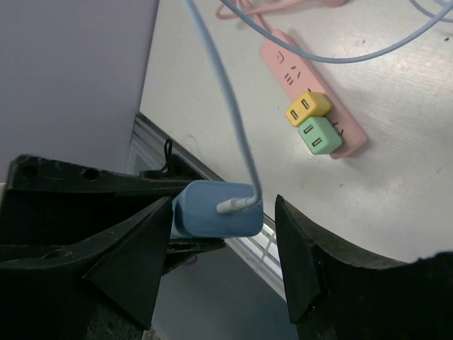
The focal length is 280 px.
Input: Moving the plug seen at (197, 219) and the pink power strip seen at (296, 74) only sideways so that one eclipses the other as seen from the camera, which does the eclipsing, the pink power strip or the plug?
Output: The plug
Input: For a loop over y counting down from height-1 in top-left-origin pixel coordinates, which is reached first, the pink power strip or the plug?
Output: The plug
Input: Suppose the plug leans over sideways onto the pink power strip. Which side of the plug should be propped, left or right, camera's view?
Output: Right
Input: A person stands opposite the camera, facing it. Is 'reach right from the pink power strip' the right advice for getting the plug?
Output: Yes
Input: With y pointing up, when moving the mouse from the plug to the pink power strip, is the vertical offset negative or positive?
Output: Positive
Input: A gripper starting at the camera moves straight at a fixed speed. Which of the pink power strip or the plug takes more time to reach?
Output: The pink power strip
